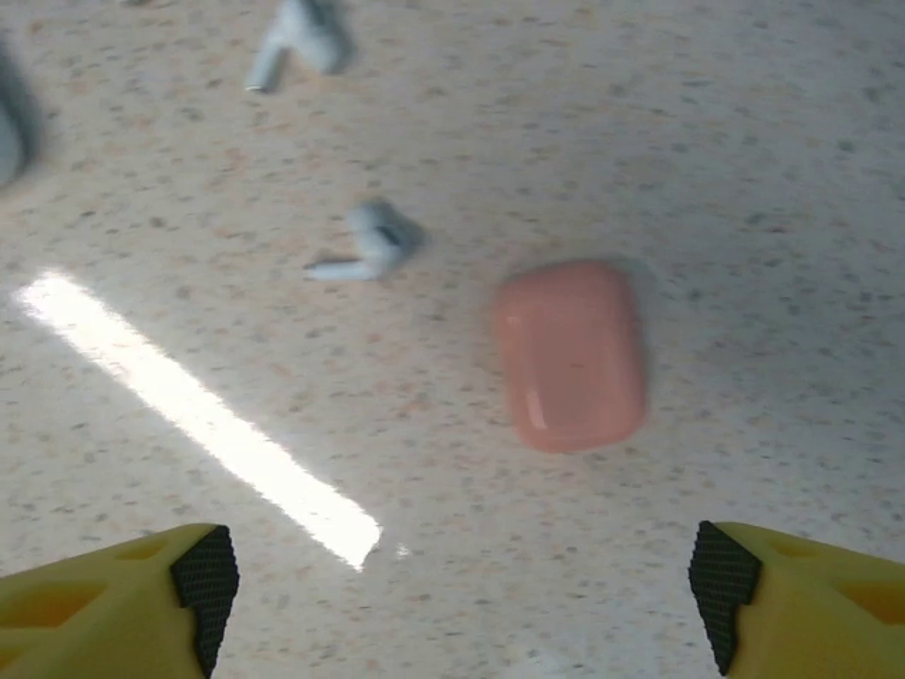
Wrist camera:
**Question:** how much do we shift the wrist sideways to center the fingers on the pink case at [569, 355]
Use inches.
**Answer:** 1.3 inches to the right

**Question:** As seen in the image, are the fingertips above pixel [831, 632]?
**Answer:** yes

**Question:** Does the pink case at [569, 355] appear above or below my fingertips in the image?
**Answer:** above

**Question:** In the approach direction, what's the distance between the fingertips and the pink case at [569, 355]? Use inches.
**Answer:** 3.2 inches

